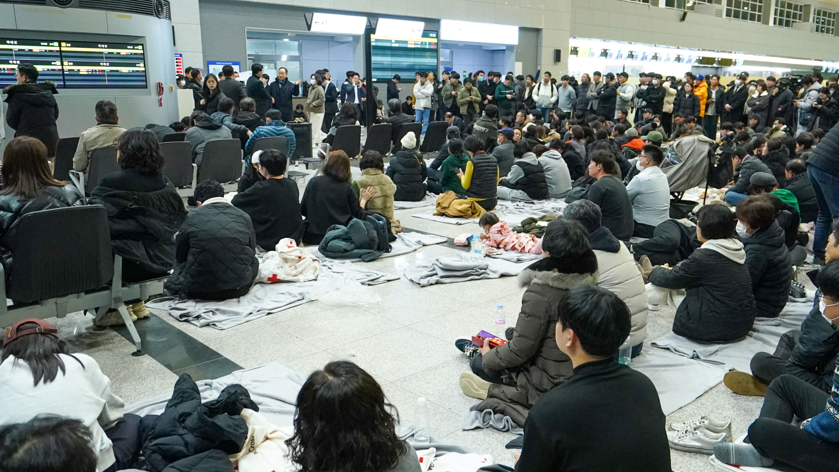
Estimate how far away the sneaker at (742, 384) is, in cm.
393.4
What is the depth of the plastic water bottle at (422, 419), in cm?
344.5
